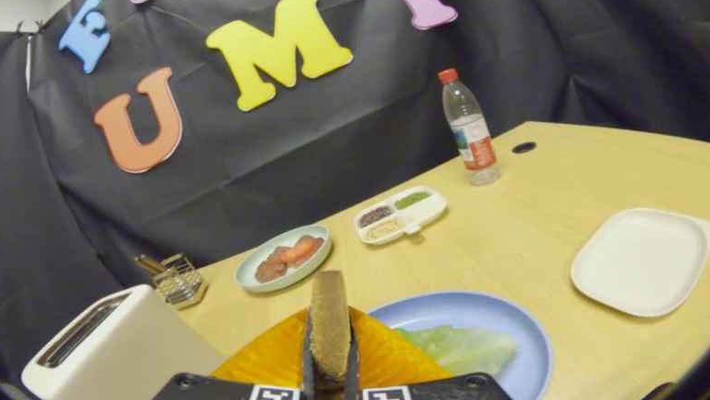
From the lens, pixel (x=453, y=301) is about 9.8 inches away.
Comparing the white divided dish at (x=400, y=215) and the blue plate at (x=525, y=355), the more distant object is the white divided dish.
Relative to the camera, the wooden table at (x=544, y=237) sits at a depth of 12.0 inches.
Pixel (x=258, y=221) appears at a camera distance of 33.1 inches.
